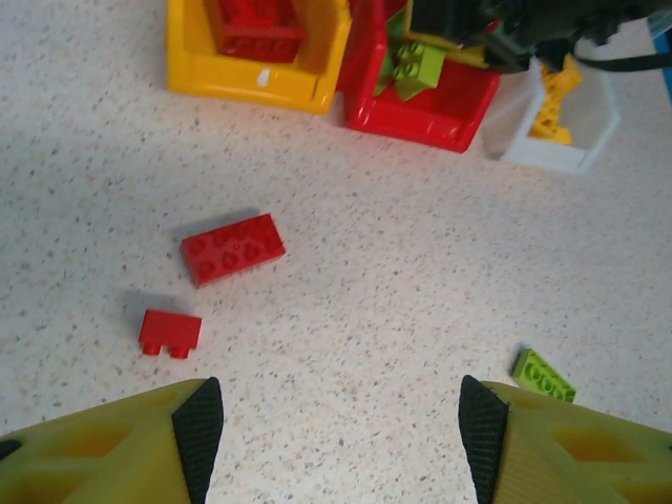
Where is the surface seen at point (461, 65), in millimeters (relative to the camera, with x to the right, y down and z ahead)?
(116, -172, 377)

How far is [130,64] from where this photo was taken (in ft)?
0.97

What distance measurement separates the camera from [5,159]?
0.815ft

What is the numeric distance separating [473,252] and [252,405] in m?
0.24

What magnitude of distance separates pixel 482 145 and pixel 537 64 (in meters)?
0.09

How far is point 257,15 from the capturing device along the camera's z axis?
31.2 cm

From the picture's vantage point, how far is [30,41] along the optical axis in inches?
10.72

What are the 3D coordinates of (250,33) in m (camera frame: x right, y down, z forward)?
(-0.064, -0.164, 0.305)

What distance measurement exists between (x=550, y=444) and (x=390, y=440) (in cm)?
26.4

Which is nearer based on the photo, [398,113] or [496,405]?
[496,405]

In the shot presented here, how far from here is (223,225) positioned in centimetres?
29.3

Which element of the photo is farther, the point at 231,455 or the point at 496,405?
the point at 231,455

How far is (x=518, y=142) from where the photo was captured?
38.7cm

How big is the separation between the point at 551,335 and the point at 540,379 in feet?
0.18

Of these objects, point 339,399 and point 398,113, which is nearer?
point 339,399

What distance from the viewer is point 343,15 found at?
288 mm

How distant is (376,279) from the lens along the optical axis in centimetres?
33.4

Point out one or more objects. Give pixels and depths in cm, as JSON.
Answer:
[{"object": "larger red brick", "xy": [232, 249], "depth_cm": 27.2}, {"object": "table", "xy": [399, 264], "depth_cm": 34.7}, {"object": "smaller red brick", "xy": [170, 332], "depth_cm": 23.3}, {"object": "yellow bin", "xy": [253, 83], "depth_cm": 29.2}, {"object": "flat green brick", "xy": [543, 374], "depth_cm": 37.0}]
